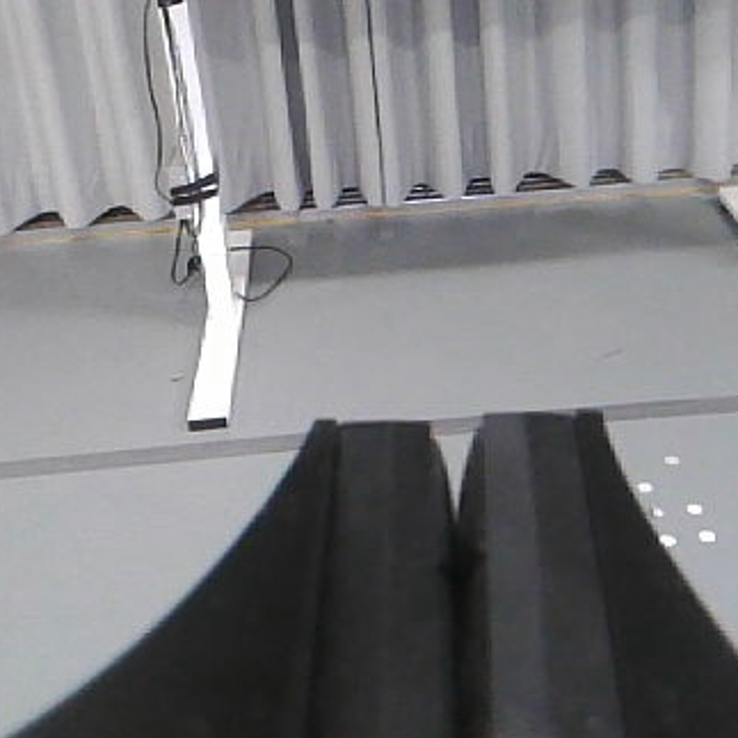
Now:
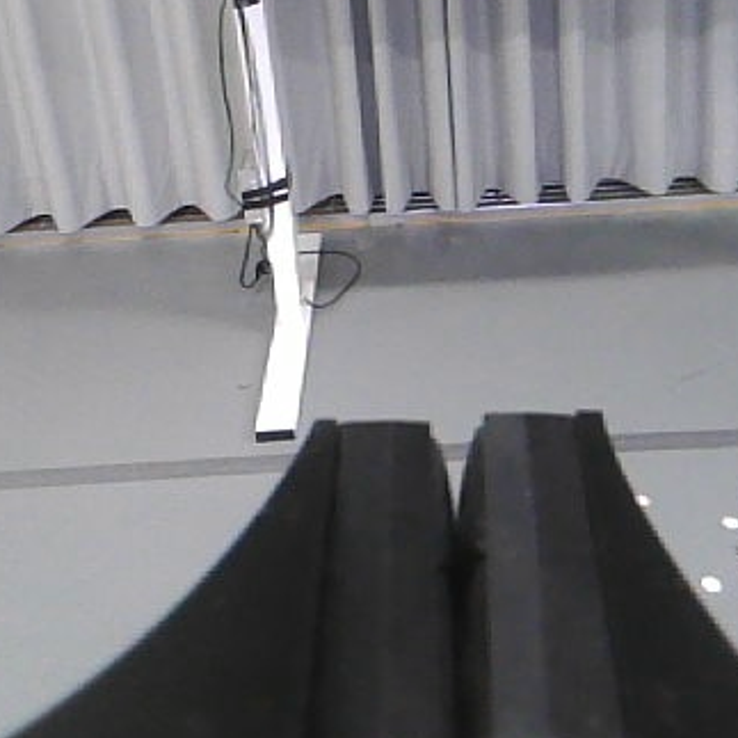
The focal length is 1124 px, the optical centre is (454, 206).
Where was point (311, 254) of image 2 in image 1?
[242, 250]
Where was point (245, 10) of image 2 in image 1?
[169, 10]
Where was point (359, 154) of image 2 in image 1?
[288, 152]
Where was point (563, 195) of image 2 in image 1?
[489, 188]
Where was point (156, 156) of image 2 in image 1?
[85, 157]
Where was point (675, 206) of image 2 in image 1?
[596, 196]
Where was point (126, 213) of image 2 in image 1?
[56, 216]
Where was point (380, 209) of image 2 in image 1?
[310, 205]
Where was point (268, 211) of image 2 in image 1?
[197, 207]
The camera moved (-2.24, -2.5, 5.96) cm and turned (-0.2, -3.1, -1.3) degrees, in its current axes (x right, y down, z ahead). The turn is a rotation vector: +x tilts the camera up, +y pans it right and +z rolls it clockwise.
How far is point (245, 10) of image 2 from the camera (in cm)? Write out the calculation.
Same point in image 1: (169, 10)
Lens distortion: small
With the camera's turn undone = (169, 10) rotated by (0.2, 3.1, 1.3) degrees = (237, 3)
Disparity in x = 237 - 245 = -8 px, too small to triangulate
Estimated depth ≈ 169.6 cm
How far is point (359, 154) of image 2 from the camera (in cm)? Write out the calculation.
Same point in image 1: (288, 152)
Lens distortion: small
With the camera's turn undone = (288, 152) rotated by (0.2, 3.1, 1.3) degrees = (351, 145)
Disparity in y = 145 - 154 = -9 px, too small to triangulate
Estimated depth ≈ 227.5 cm
